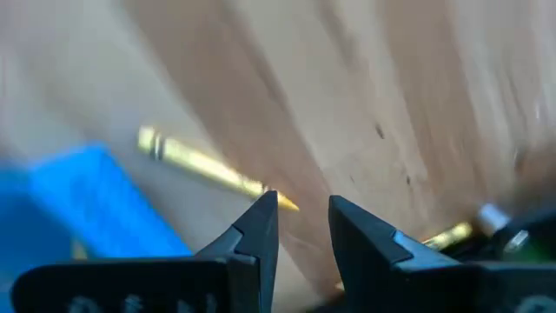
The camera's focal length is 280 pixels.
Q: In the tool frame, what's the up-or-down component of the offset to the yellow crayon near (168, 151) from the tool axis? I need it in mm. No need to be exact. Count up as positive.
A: +7
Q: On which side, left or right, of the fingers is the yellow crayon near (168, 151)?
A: left
